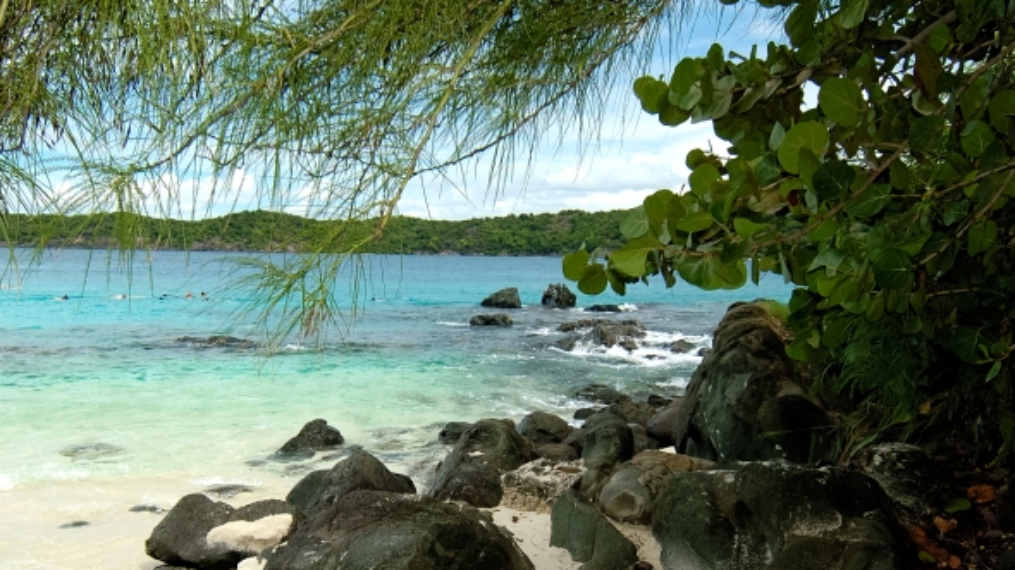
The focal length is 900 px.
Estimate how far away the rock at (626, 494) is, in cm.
378.1
